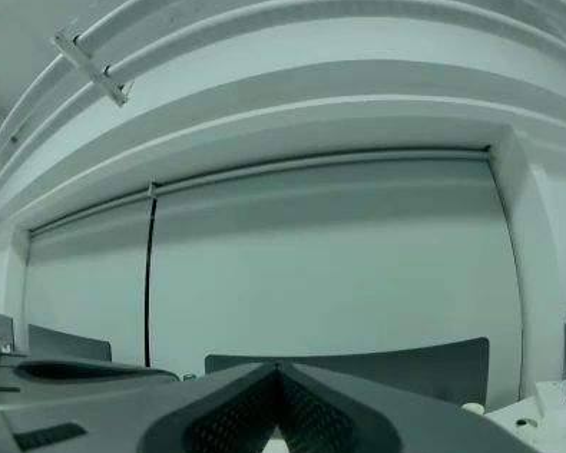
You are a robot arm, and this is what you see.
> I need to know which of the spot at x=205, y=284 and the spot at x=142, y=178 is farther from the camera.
The spot at x=142, y=178
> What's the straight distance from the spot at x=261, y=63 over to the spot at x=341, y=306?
41.3 inches
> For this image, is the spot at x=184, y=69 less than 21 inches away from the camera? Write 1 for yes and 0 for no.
0
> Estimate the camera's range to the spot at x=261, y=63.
32.9 inches
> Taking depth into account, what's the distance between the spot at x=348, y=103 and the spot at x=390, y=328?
34.7 inches
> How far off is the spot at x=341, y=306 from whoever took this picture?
29.9 inches
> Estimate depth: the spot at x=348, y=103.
31.5 inches
